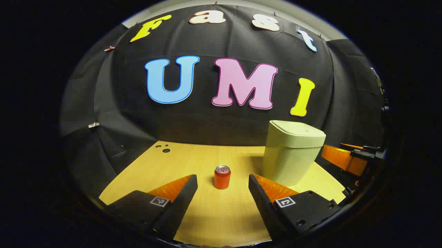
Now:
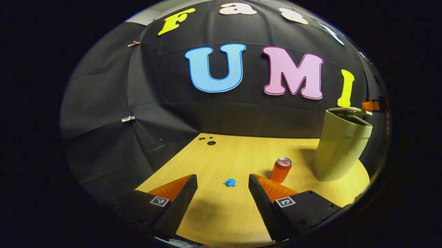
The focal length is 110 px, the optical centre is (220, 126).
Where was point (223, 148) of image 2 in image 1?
[177, 155]
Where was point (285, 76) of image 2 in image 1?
[233, 87]
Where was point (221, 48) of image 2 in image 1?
[177, 60]
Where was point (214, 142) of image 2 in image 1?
[169, 150]
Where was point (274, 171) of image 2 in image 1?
[215, 177]
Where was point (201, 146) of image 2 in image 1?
[157, 154]
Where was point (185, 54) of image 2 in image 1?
[145, 65]
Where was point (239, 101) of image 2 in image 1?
[189, 111]
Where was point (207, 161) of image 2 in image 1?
[159, 168]
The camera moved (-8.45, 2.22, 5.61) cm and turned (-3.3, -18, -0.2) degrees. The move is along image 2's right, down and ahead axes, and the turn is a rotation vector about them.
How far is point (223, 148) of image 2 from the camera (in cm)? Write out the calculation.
Match in image 1: (177, 155)
Lens distortion: too large to triangulate
Estimated depth ≈ 58.9 cm
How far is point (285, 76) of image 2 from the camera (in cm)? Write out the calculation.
Match in image 1: (233, 87)
Lens distortion: too large to triangulate
Estimated depth ≈ 42.4 cm
